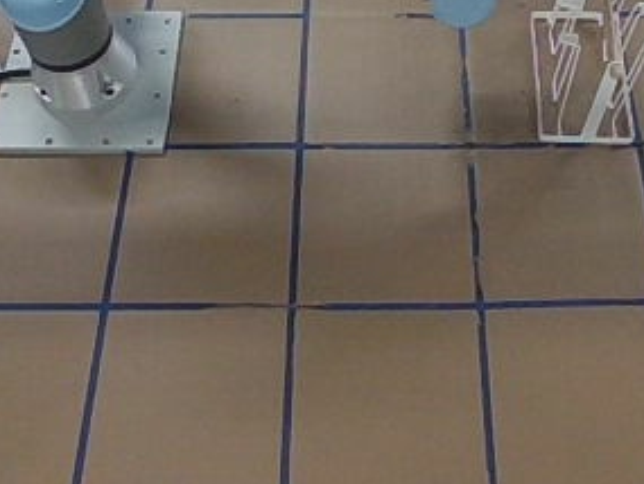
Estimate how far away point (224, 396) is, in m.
1.01
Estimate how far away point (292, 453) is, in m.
0.97
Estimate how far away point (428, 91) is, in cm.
122.5
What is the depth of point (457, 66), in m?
1.25
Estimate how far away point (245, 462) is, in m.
0.97
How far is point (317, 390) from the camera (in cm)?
100.6
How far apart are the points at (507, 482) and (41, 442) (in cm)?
54.5
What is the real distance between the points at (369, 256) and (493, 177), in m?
0.21
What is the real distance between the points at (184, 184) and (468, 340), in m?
0.44
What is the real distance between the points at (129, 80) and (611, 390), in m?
0.78
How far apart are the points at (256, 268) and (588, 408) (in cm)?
44.9
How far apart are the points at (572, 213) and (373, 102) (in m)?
0.33
